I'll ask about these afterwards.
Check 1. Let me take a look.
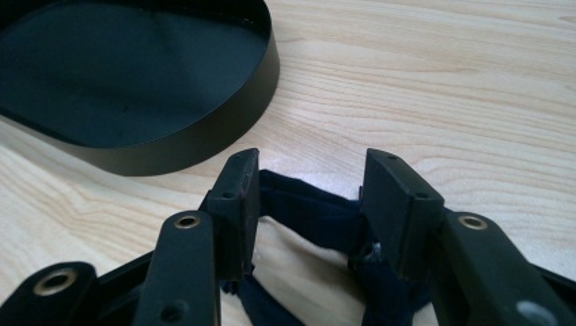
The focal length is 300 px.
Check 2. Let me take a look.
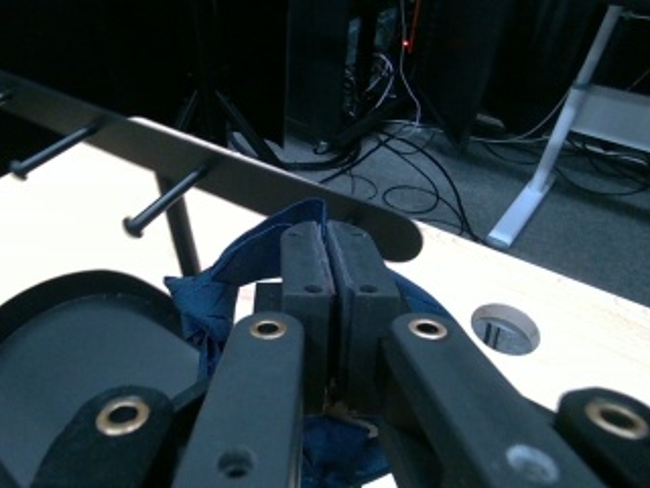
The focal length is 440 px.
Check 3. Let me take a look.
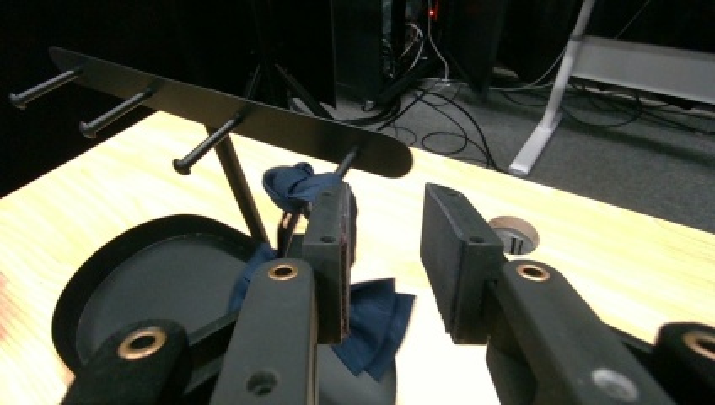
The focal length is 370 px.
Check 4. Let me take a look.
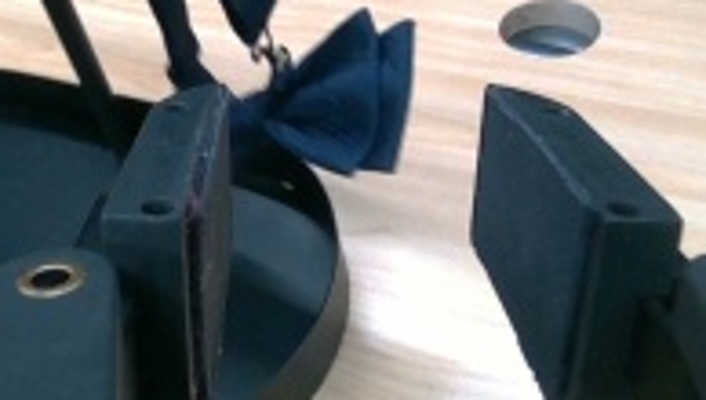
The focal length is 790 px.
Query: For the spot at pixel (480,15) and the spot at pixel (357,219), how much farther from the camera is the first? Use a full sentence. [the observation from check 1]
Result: Seen from the camera, the spot at pixel (480,15) lies further off than the spot at pixel (357,219) by about 0.092m.
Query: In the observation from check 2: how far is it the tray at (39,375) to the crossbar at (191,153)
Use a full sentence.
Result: Measured in 3D, the distance from the tray at (39,375) to the crossbar at (191,153) is 0.239m.
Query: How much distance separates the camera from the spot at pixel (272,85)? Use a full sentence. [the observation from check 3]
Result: The spot at pixel (272,85) lies at roughly 1.472m from the camera.
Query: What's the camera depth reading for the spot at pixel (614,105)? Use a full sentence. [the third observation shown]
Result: The spot at pixel (614,105) sits 1.640m from the camera.
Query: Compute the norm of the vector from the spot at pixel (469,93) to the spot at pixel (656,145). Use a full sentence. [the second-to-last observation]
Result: distance from the spot at pixel (469,93) to the spot at pixel (656,145) is roughly 0.793m
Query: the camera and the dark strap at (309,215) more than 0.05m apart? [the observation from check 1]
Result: yes
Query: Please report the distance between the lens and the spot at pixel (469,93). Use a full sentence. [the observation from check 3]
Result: The range from the camera to the spot at pixel (469,93) is 1.807m.
